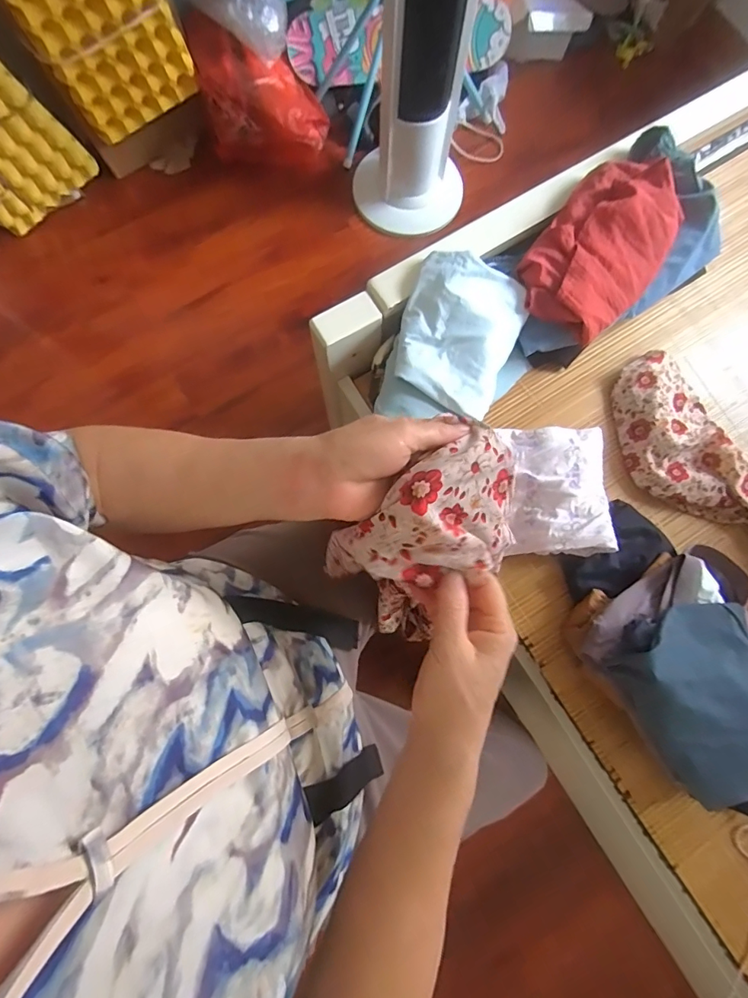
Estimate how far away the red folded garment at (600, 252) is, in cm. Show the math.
Opposite edges: (668, 160), (544, 321)
Real span ≈ 28.5 cm
Apparent span = √((668 − 544)² + (321 − 160)²) = 203 px
Focal length ≈ 450 px
Depth = focal length × real span / apparent span = 450 × 28.5 / 203 = 63.2 cm
